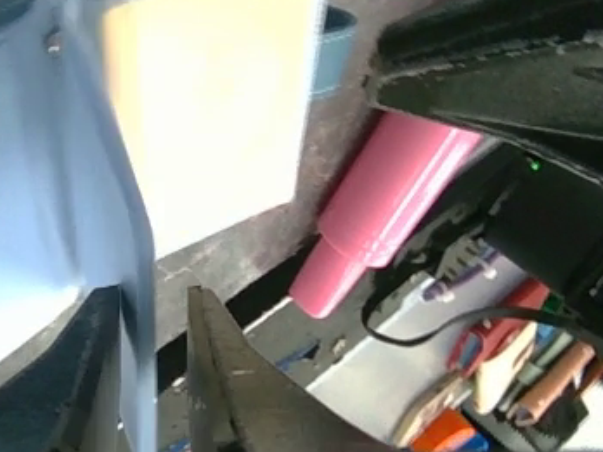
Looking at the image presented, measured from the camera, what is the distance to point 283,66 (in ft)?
0.633

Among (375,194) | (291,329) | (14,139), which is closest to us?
(14,139)

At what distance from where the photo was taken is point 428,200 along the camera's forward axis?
0.967 ft

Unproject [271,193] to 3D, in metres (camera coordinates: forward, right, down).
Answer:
(0.232, -0.010, -0.010)

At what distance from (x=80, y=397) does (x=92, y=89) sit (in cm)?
7.3

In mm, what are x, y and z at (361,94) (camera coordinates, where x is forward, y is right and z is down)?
(272, 20, -47)

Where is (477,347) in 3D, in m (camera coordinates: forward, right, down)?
(0.682, 0.145, 0.103)

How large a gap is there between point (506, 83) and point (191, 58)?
0.071 metres

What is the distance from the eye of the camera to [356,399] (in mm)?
550

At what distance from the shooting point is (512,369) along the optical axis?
0.807 meters

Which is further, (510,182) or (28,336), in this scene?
(510,182)

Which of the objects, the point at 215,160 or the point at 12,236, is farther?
the point at 215,160

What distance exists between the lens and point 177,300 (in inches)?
10.61

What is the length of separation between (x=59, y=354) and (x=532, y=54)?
3.40 inches

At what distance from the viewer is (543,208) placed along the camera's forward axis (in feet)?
1.382

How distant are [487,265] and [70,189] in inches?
16.44

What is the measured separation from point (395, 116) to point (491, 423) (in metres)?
0.633

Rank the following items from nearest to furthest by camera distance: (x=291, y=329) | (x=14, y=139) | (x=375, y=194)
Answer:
(x=14, y=139) < (x=375, y=194) < (x=291, y=329)

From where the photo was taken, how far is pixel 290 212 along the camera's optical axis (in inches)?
11.48

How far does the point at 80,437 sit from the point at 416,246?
34.0 cm

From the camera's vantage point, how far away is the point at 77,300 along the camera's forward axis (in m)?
0.203

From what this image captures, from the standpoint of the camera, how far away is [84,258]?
18.2 centimetres

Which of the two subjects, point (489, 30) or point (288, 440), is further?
point (489, 30)
